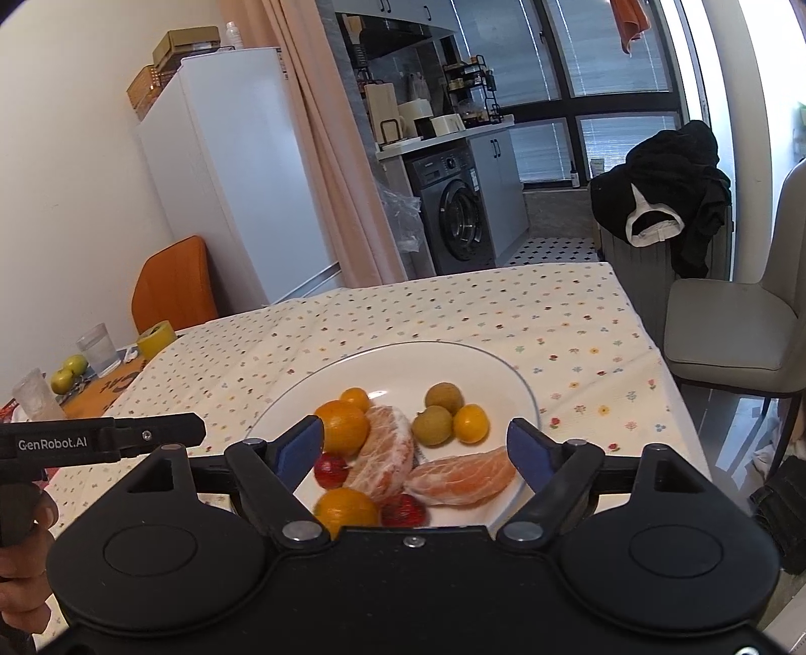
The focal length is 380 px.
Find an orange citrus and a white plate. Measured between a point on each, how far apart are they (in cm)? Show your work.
Orange citrus: at (345, 421), depth ≈ 24.7 cm
White plate: at (396, 374), depth ≈ 30.2 cm
Offset across the image ≈ 4.2 cm
Depth offset = 30.2 - 24.7 = 5.5 cm
Total distance = √(offset across the image² + depth offset²) = √(4.2² + 5.5²) = 6.9 cm
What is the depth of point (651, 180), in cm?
82.5
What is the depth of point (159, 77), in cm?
84.9
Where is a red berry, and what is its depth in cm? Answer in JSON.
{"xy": [331, 469], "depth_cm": 23.1}
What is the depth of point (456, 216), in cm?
185.4
